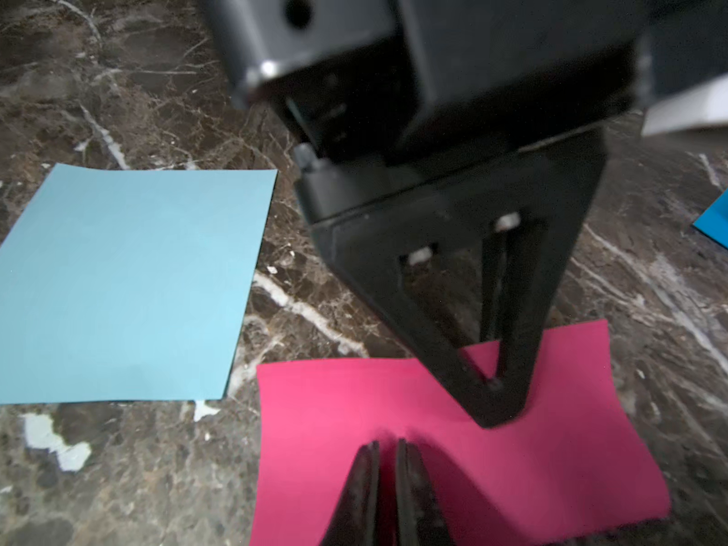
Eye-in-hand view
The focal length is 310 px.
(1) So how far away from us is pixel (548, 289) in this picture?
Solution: 2.9 inches
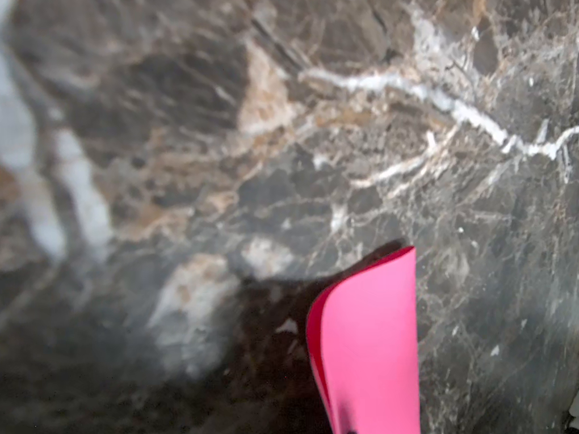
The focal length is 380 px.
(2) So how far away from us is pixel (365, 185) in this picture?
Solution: 3.6 inches
